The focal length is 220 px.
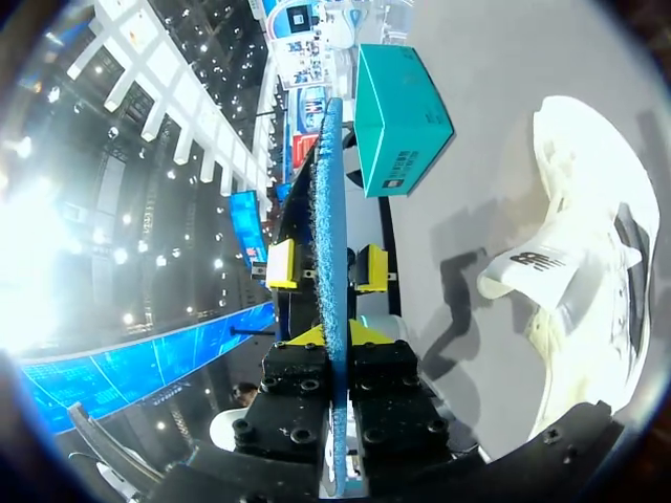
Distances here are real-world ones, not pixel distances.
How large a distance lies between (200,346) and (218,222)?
351.1cm

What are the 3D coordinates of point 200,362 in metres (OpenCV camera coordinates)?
(-3.619, 3.137, 4.294)

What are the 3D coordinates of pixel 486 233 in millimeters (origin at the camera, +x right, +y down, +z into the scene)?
(233, -13, 299)

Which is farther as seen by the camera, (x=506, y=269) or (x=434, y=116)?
(x=434, y=116)

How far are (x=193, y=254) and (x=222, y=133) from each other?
3.83 metres

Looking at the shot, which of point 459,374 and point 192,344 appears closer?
point 459,374

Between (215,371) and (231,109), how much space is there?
830.3 centimetres

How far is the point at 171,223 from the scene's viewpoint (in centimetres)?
419.3

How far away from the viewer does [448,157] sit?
0.39 metres

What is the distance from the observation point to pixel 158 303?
3.63 meters

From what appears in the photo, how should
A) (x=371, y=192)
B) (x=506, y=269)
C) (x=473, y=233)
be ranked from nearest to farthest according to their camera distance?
(x=506, y=269) → (x=473, y=233) → (x=371, y=192)

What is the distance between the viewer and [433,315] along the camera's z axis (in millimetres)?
544

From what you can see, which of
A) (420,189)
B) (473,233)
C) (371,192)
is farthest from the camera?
(371,192)

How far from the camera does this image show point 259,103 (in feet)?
22.36

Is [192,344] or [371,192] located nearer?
[371,192]

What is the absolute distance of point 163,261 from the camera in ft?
12.79

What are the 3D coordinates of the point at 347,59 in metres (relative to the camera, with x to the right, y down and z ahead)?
(0.182, -4.667, 4.293)

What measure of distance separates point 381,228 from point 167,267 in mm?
4781

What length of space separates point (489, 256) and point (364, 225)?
7.747ft

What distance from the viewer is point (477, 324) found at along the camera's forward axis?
12.90 inches

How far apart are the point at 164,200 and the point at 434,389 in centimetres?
577.3

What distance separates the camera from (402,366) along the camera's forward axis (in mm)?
69

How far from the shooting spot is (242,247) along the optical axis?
6.39 meters
